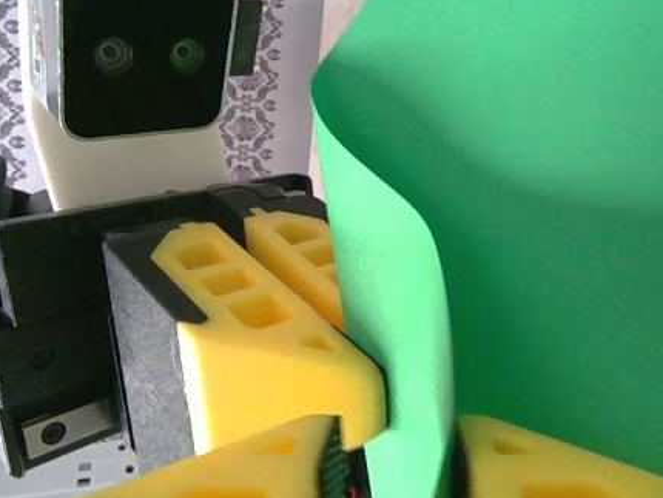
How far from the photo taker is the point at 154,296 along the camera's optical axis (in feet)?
0.41

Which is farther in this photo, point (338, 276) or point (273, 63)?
point (273, 63)

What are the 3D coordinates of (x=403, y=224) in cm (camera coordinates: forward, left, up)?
(9.4, -1.1, 0.4)

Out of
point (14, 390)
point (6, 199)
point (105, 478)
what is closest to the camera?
point (14, 390)

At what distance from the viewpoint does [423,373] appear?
9.9 cm

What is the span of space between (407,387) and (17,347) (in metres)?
0.10

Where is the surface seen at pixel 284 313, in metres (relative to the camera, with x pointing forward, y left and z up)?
(0.124, 0.009, -0.013)

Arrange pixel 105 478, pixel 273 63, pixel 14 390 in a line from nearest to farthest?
pixel 14 390 < pixel 105 478 < pixel 273 63

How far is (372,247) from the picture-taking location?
103 millimetres

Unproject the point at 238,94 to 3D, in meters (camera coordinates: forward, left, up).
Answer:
(0.713, 0.108, 0.181)

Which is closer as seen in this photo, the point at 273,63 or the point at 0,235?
the point at 0,235

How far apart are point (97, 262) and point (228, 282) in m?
0.04

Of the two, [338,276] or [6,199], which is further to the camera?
[6,199]

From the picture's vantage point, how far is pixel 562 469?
7.1 cm

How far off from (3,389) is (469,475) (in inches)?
4.83

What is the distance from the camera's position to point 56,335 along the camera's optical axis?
15.7cm

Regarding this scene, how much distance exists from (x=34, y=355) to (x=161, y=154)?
5.9 centimetres

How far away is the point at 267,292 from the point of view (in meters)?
0.13

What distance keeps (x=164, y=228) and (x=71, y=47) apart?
4.5cm

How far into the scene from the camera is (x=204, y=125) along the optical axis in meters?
0.17

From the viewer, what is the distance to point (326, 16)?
646 mm

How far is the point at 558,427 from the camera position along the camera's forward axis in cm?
10.8
